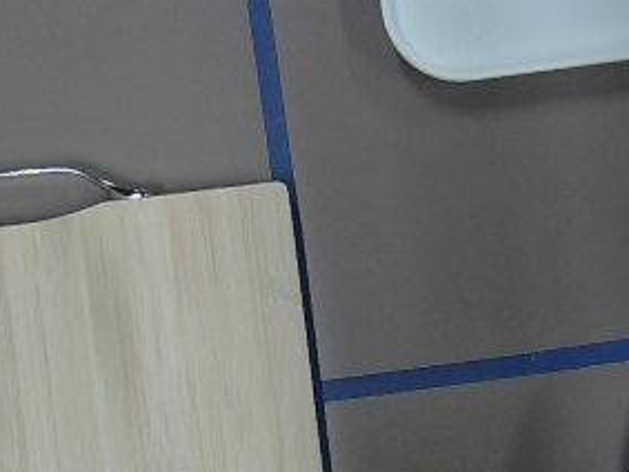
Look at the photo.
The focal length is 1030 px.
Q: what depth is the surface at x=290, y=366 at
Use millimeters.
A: about 452 mm
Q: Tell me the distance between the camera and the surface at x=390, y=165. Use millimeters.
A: about 465 mm
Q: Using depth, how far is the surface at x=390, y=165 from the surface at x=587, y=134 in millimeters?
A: about 89 mm
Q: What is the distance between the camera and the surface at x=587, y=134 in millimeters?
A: about 465 mm
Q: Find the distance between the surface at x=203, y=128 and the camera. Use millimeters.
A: about 465 mm
